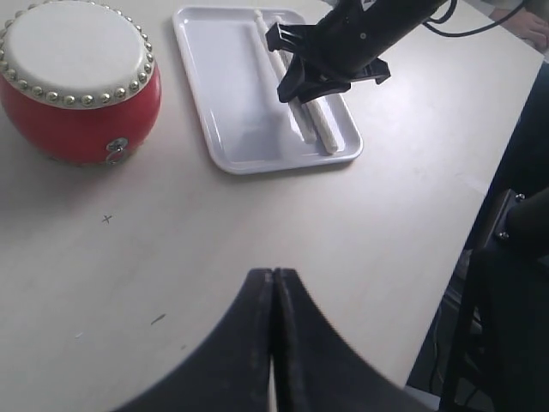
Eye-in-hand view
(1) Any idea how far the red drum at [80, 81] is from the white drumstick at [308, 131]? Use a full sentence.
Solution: The distance from the red drum at [80, 81] to the white drumstick at [308, 131] is 26.7 cm.
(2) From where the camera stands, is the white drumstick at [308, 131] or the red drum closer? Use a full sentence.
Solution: Of the red drum and the white drumstick at [308, 131], the one nearer the lens is the red drum.
